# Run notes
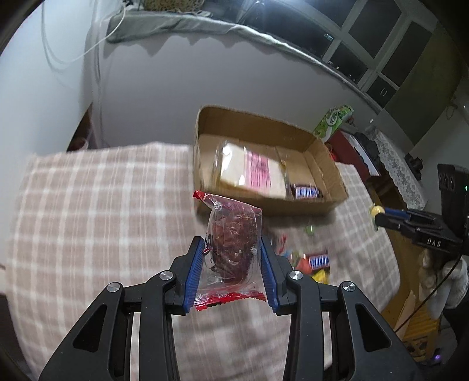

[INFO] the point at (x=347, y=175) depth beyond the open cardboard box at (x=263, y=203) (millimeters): 209
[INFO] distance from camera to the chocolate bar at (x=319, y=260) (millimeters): 230
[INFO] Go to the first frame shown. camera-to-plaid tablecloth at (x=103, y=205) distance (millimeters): 191
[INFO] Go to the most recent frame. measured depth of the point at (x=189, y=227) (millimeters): 220
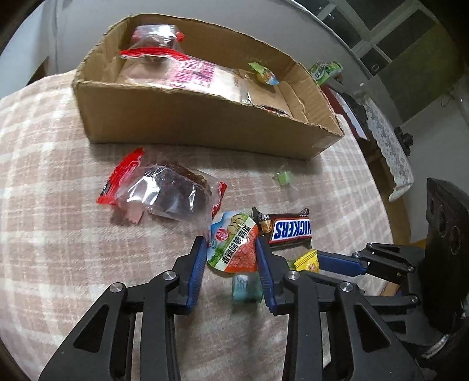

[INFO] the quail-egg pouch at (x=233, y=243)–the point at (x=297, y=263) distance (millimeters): 62
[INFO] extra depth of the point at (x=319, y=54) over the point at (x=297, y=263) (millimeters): 425
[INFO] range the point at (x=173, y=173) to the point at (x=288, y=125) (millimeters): 96
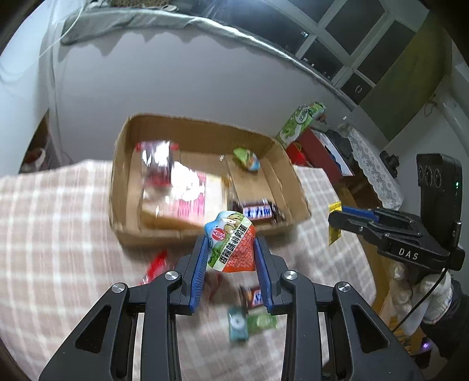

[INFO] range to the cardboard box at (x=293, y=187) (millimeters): 281
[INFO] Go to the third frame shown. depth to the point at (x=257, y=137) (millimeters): 305
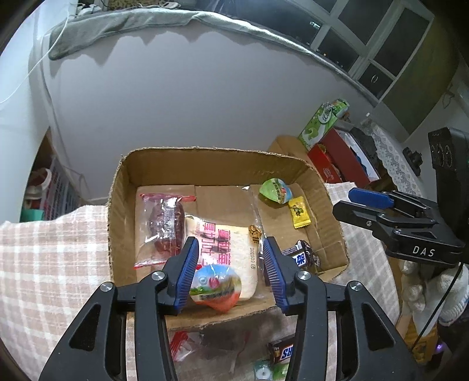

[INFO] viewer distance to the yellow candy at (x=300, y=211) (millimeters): 254
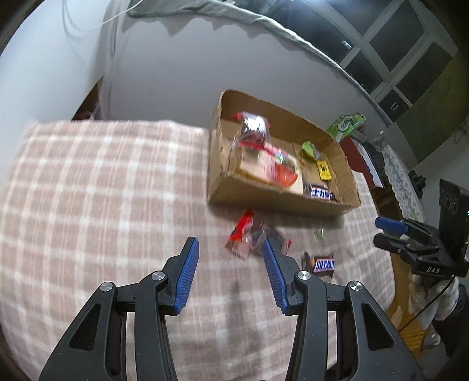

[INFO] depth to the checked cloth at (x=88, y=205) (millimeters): 151
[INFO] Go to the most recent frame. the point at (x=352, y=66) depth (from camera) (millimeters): 1084
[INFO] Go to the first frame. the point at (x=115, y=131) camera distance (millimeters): 615
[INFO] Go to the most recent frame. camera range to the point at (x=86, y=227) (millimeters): 140
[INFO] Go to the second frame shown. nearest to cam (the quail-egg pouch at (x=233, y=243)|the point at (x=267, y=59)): quail-egg pouch at (x=233, y=243)
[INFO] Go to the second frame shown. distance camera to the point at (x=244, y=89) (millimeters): 159
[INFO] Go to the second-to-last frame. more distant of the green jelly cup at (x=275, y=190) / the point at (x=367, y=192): green jelly cup at (x=275, y=190)
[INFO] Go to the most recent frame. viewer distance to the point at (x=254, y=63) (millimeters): 512
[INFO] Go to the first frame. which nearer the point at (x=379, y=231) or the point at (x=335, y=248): point at (x=335, y=248)
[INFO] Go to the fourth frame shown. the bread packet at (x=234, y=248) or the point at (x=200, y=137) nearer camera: bread packet at (x=234, y=248)
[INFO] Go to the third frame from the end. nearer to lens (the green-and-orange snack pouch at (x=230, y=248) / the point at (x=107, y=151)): green-and-orange snack pouch at (x=230, y=248)
